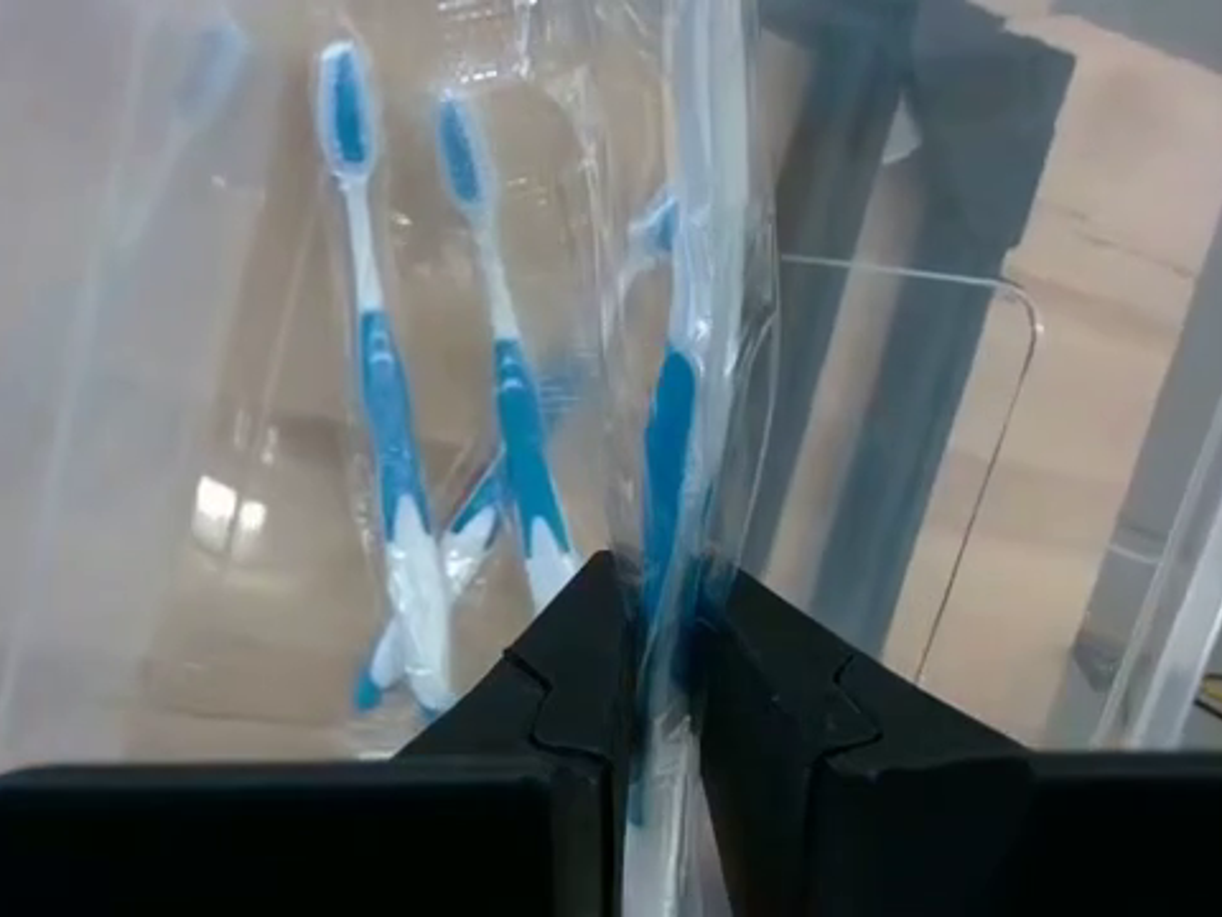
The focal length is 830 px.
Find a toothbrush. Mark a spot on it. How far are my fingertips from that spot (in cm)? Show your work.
Where the fingertips would meet: pixel (674, 593), depth ≈ 10.9 cm
Toothbrush: pixel (413, 653), depth ≈ 23.2 cm
Forward = object depth - fingertip depth = 23.2 - 10.9 = 12.3 cm
Right of the fingertips ≈ -6.1 cm
Down from the fingertips ≈ 3.8 cm
Distance = sqrt(forward^2 + right^2 + down^2) = sqrt(12.3^2 + (-6.1)^2 + 3.8^2) = 14.2 cm
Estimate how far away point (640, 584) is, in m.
0.09
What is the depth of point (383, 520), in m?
0.23
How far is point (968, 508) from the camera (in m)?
0.31
